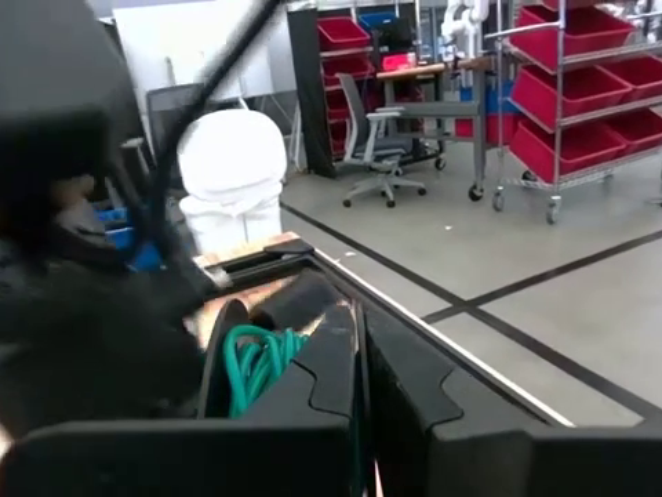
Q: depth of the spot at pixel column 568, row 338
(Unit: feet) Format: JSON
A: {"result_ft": 5.5}
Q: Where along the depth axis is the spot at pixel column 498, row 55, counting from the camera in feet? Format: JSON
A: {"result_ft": 9.7}
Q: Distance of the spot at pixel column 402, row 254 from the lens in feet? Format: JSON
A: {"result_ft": 8.6}
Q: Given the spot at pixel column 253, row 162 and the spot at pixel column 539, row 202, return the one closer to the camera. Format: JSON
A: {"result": "spot at pixel column 253, row 162"}
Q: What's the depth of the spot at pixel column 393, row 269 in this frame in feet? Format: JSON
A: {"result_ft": 8.0}
